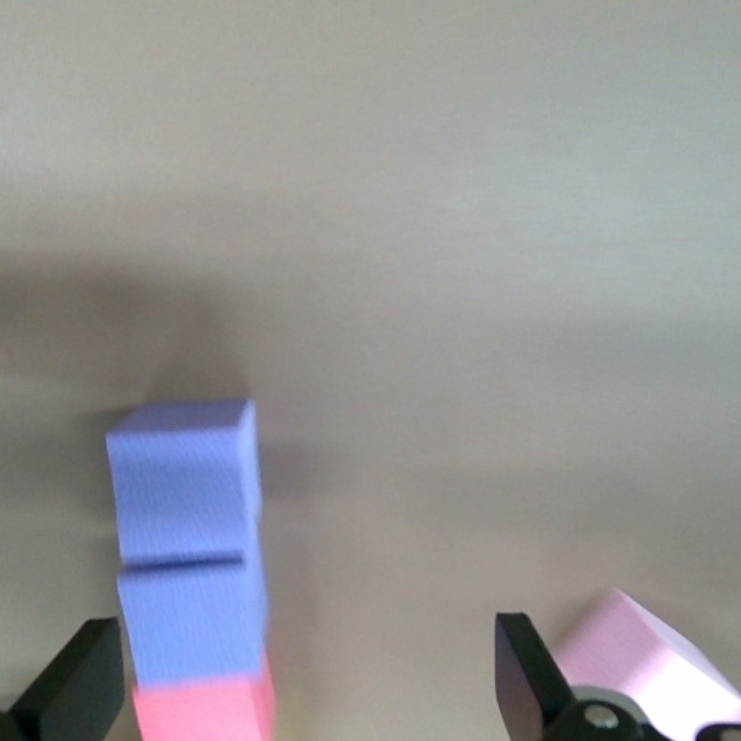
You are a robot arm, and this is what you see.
The along-axis distance from the fingertips to the red block located at (207, 728) works out to 13.7 centimetres.
The separation between the fingertips and the purple block located at (186, 466) measures 13.3 centimetres.
Centering the claw on the red block located at (207, 728) means moving it 6.0 centimetres to the left and 12.2 centimetres down.
